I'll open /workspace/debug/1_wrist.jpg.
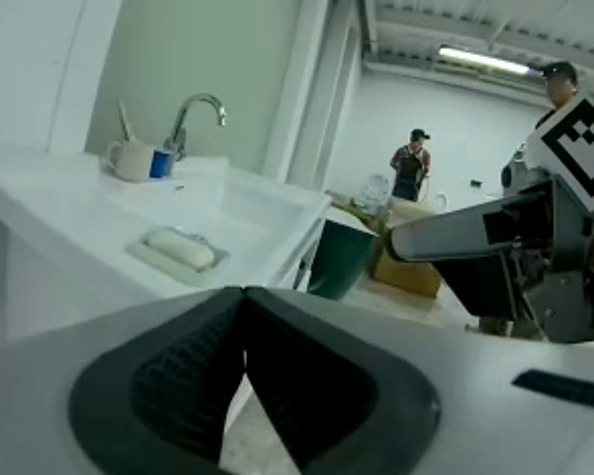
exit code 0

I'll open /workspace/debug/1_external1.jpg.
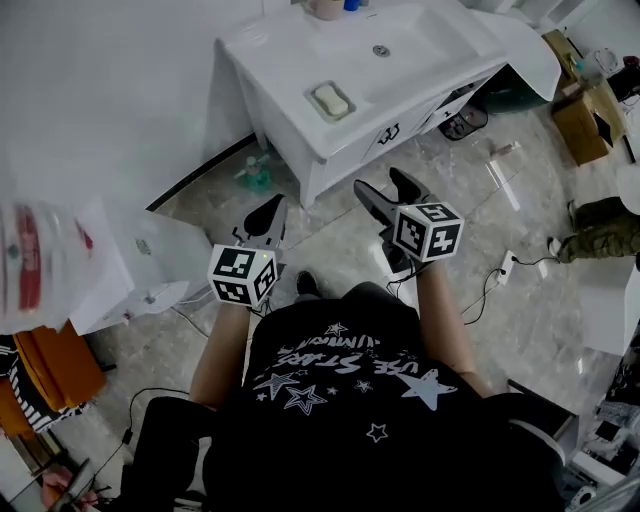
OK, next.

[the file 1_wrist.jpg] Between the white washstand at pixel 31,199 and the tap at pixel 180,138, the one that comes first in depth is the white washstand.
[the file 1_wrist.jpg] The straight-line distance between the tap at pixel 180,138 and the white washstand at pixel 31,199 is 0.527 m.
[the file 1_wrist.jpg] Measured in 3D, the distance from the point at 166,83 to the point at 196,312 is 1.047 m.
